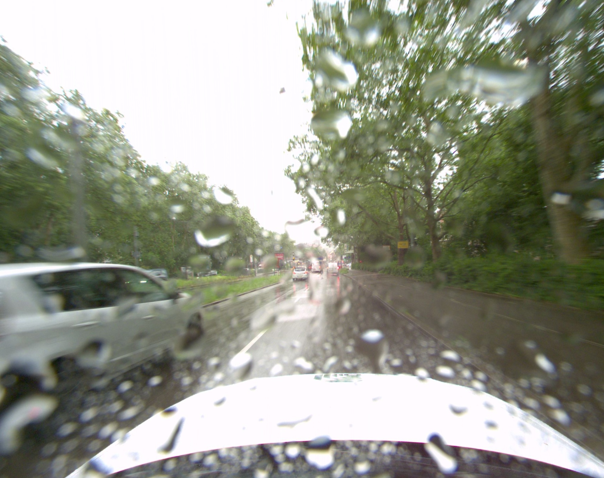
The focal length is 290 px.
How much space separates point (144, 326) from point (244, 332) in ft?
9.36

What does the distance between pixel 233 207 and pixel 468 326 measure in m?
67.2

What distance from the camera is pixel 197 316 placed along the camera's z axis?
5525 millimetres

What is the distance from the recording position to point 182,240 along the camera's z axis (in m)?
70.0

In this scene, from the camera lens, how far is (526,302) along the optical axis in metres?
7.99

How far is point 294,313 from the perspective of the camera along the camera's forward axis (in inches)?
360

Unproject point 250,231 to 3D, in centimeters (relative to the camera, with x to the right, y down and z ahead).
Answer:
(-1151, -162, 6890)

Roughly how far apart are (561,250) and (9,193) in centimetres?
2918

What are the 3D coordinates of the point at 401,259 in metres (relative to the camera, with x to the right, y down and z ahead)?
(10.56, 2.16, 29.54)

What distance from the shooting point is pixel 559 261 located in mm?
7787

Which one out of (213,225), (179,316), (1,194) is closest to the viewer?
(179,316)

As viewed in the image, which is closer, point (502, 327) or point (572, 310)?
point (502, 327)

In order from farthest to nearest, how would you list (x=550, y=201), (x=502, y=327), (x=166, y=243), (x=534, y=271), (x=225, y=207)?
(x=225, y=207) > (x=166, y=243) > (x=534, y=271) > (x=550, y=201) > (x=502, y=327)

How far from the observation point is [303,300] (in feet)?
41.2

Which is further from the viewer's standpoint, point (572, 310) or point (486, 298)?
point (486, 298)

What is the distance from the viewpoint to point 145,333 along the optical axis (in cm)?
421

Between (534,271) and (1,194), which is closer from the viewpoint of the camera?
(534,271)

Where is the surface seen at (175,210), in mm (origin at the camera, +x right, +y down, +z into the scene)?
(-20826, -4412, 51977)

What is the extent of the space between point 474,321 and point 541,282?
4.02 m

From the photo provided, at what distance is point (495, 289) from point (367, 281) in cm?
1209

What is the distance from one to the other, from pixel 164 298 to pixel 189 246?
66.7 m

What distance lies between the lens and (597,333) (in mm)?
4418

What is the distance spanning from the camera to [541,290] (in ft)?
26.9
